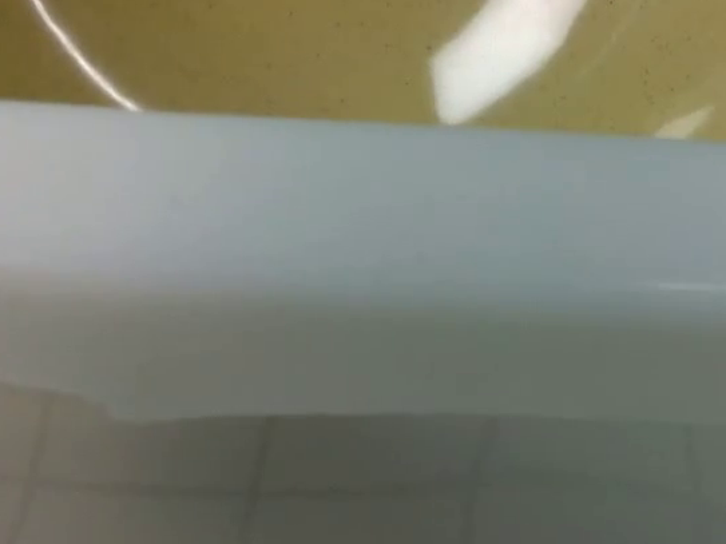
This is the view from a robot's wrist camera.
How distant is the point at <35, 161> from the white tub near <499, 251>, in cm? about 4.9 cm
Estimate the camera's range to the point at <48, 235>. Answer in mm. about 122 mm
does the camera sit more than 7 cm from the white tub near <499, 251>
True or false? true
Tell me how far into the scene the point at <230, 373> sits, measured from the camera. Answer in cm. about 12.5 cm
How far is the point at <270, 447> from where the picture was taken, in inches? about 6.5 in
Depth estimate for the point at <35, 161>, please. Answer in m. about 0.130 m
